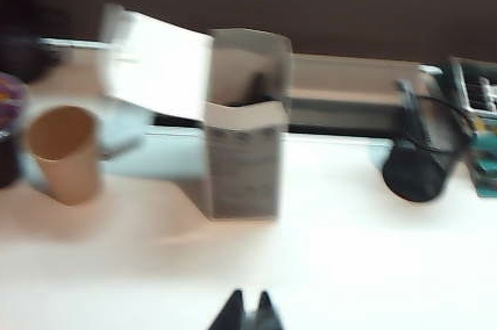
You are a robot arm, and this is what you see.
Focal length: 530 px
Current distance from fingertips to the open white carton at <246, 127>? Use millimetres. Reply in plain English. The open white carton at <246, 127> lies roughly 392 mm from the fingertips.
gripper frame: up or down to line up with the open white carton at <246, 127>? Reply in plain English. To aim directly at the open white carton at <246, 127>, the end effector must shift, in its own frame, down.
